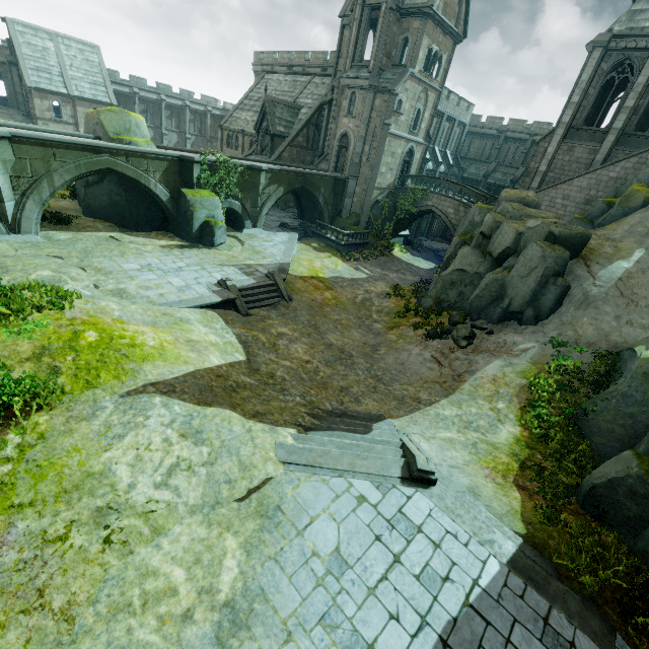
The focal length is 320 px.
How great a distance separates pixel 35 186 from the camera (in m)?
16.2

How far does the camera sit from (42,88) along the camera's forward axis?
119 feet

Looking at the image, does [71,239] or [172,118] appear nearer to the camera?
[71,239]

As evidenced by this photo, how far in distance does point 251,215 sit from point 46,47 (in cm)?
3677

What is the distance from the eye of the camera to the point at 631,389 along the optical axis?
1038 centimetres

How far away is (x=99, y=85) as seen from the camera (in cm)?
4047

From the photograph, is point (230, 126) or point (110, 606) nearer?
point (110, 606)

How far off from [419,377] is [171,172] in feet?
62.6

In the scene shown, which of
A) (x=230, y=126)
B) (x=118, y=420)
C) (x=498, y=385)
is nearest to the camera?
(x=118, y=420)

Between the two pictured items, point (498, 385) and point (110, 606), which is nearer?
point (110, 606)

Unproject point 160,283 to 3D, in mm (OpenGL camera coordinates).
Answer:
(-7858, 1971, -15570)

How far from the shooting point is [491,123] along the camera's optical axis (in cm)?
4409

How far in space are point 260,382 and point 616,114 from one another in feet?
102

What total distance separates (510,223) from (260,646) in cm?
1972

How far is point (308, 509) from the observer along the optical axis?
7398mm

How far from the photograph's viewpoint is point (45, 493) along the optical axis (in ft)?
19.9

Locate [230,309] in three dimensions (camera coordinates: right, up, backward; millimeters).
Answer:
(-4652, 729, -16094)

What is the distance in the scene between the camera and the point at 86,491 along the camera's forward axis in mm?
6387

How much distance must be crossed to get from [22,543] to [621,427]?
1517cm

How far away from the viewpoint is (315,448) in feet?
28.9

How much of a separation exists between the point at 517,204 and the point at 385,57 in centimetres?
1875

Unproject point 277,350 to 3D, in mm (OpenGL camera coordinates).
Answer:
(-2076, -1139, -14289)

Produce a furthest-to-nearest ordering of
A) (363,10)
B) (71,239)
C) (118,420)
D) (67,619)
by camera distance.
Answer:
1. (363,10)
2. (71,239)
3. (118,420)
4. (67,619)
